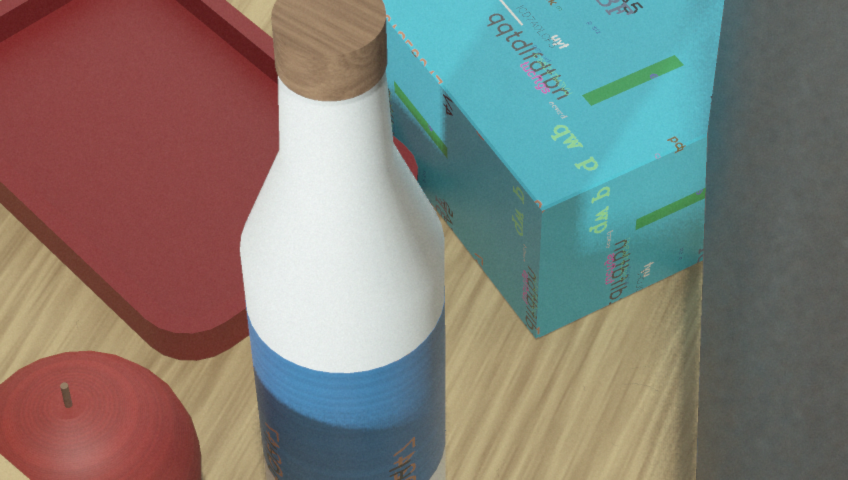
### Give an estimate of the distance between the spot at pixel (347,292) and the bottle at (343,266).
0.009 metres

### Does the bottle at (343,266) appear closer to the camera than the spot at pixel (613,148) in this picture? (yes/no)
Yes

### camera to the spot at pixel (401,108) distance pls
0.826 metres

### Which of the spot at pixel (347,292) and the spot at pixel (601,36) is at the greater distance from the camera?
The spot at pixel (601,36)

### The spot at pixel (759,451) and the spot at pixel (83,124): which is further from the camera?
The spot at pixel (83,124)

### Looking at this photo, what's the depth of the spot at pixel (695,399)?
0.780 metres

